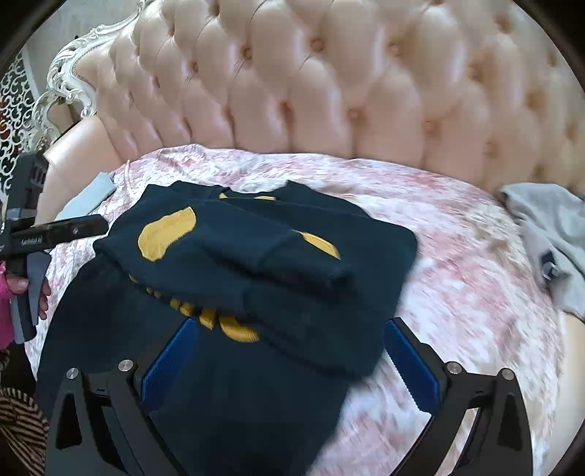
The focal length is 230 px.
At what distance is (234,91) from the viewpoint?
34.0 cm

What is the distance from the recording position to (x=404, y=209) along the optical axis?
227 mm

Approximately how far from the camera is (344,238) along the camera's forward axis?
178mm

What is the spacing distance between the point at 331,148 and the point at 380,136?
9.0 centimetres

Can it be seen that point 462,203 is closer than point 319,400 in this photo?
No

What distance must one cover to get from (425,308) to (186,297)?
19.1 centimetres

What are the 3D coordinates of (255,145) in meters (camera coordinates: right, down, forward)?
(-0.069, -0.216, 0.418)

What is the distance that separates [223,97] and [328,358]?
46.3cm

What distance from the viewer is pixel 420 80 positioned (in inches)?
8.53

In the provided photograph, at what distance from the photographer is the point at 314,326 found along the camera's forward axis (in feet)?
0.46

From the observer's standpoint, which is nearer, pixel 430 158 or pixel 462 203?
pixel 462 203

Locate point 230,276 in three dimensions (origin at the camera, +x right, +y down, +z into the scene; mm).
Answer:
(-44, 18, 165)

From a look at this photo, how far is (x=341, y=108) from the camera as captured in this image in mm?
307

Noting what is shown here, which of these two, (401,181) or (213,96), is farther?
(213,96)

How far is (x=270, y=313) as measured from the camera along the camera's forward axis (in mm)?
147

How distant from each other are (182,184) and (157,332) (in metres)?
0.23

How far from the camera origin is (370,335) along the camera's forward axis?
129 millimetres
